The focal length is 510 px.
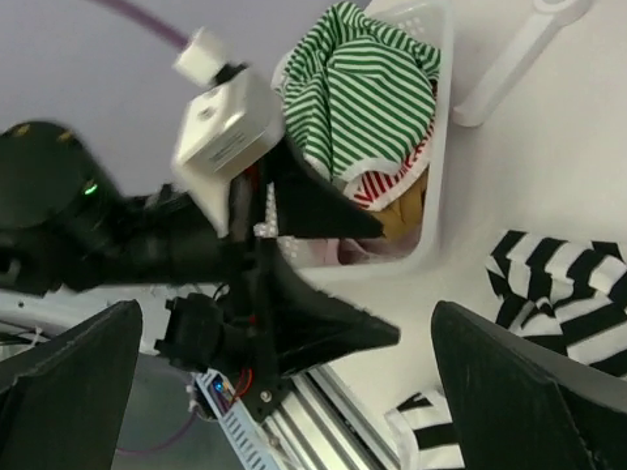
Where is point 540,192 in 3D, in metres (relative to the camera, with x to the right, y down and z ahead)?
(0.238, -0.045, 0.548)

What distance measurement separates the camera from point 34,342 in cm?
82.8

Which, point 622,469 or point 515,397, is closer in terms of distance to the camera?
point 622,469

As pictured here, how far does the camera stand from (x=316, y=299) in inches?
11.13

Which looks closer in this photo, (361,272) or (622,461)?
(622,461)

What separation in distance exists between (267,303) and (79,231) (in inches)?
4.01

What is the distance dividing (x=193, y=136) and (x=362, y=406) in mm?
423

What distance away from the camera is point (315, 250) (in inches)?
25.14

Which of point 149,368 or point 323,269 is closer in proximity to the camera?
point 323,269

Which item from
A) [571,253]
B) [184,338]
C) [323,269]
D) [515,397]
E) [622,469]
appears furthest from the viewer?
[184,338]

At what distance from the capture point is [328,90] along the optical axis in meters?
0.58

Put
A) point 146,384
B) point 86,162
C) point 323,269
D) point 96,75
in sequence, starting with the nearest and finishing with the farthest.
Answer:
point 86,162 < point 323,269 < point 96,75 < point 146,384

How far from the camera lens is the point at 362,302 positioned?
24.42 inches

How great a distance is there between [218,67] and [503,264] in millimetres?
358

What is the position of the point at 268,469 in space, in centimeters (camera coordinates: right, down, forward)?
(-5.4, 28.0, 60.1)

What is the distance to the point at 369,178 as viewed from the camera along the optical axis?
55.7 centimetres

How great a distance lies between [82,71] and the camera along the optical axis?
689 millimetres

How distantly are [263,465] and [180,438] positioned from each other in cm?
15.9

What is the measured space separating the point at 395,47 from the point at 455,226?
0.686ft

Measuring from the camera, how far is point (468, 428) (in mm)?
123

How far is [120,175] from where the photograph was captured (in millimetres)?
797

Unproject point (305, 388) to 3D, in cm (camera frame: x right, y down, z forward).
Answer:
(-1.1, 18.7, 62.0)

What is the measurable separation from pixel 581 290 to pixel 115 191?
390mm
